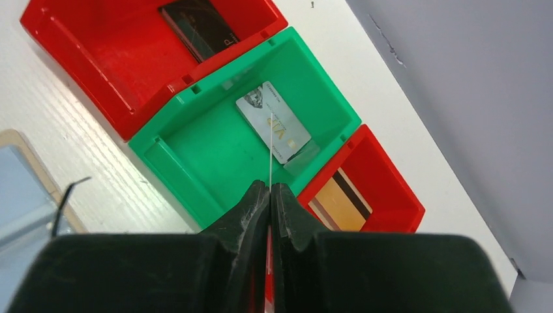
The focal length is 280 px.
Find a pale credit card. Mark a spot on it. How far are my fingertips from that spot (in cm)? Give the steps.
Where the fingertips would meet: pixel (269, 189), depth ≈ 14.9 cm
Pale credit card: pixel (261, 102), depth ≈ 31.6 cm
Ahead = object depth − fingertip depth = 31.6 − 14.9 = 16.7 cm
Right of the fingertips ≈ -1.1 cm
Down from the fingertips ≈ -7.7 cm
Distance = √(ahead² + right² + down²) = √(16.7² + (-1.1)² + (-7.7)²) = 18.4 cm
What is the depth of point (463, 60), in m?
0.399
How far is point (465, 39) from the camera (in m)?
0.384
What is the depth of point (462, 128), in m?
0.449
